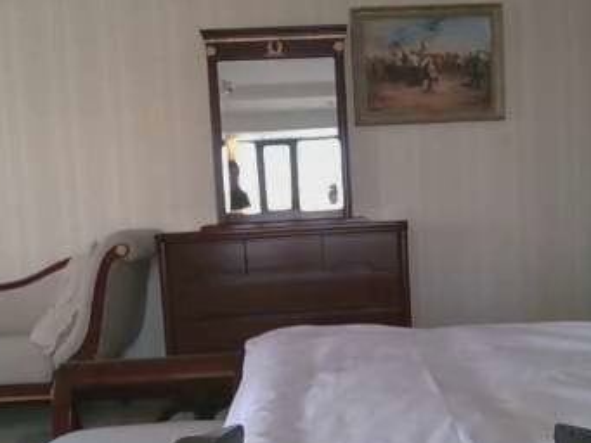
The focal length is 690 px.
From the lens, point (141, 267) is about 11.0 feet away.
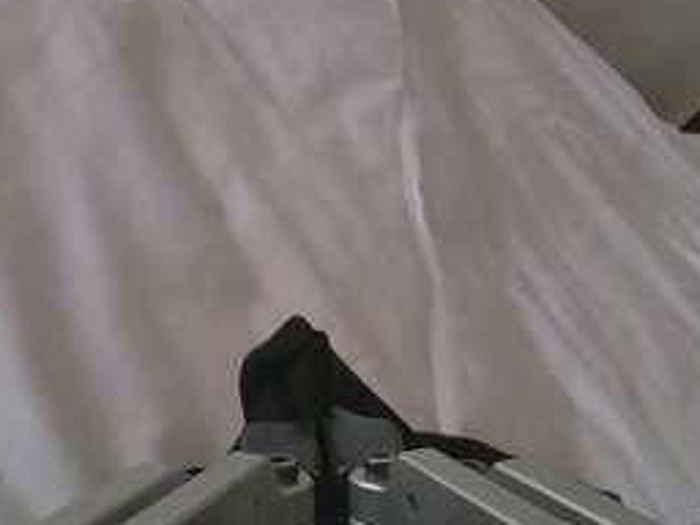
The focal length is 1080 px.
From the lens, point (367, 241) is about 1.7 feet away.
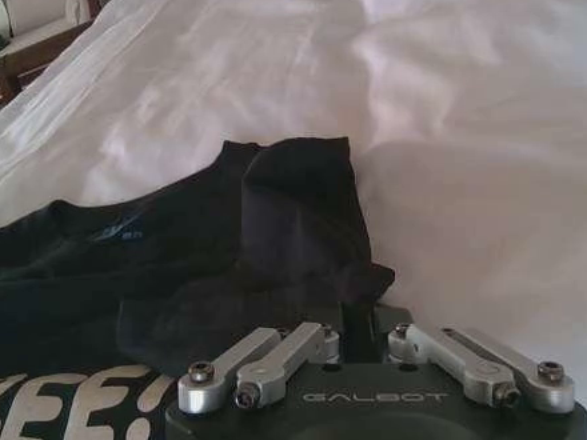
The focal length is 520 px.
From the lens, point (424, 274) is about 0.9 feet away.
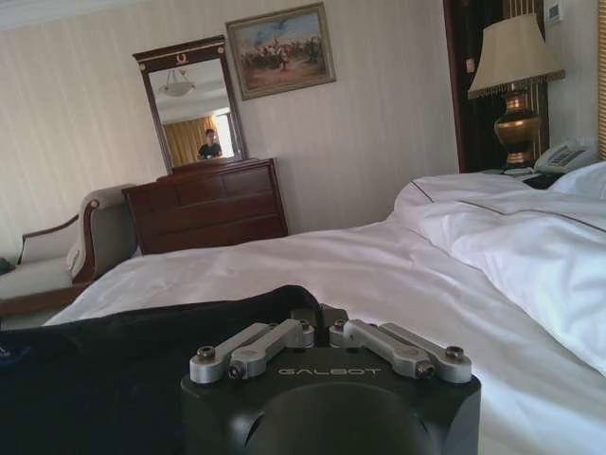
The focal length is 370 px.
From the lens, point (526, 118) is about 6.1 feet away.
